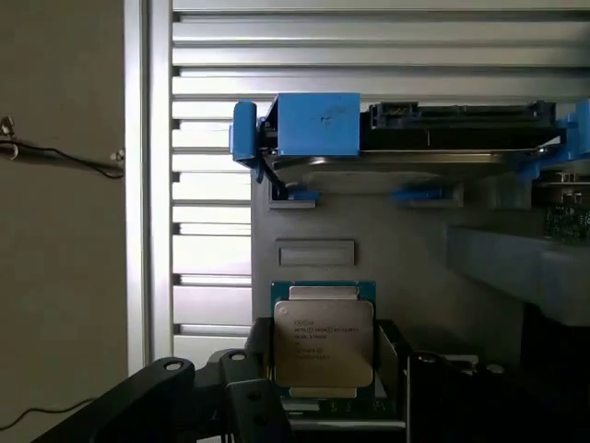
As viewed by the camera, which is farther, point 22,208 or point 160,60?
point 22,208

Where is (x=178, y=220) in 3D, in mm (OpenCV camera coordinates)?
(-89, -4, 277)

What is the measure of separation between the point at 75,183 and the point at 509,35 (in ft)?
3.974

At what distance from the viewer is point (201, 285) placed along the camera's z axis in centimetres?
27.9

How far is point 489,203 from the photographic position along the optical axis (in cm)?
25.7

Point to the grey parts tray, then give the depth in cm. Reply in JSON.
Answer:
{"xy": [415, 235], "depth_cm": 26.2}

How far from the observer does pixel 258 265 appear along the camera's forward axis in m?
0.268

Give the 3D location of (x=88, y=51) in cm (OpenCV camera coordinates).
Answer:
(-63.5, -53.7, 110.4)

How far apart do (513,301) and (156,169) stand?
0.281 meters

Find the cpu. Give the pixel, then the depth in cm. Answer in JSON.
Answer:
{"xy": [323, 334], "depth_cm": 14.0}

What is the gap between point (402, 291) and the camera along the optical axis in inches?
10.43

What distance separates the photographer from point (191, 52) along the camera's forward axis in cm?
27.0

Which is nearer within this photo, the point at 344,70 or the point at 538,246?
the point at 538,246

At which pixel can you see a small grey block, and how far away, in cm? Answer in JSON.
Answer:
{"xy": [314, 253], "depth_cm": 25.6}

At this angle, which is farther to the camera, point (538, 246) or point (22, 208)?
point (22, 208)

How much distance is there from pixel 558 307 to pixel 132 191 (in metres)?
0.267

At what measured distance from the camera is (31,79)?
112.2cm

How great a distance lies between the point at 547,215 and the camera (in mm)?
233

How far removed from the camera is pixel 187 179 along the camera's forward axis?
10.87 inches

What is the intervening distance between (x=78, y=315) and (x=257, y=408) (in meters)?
1.299
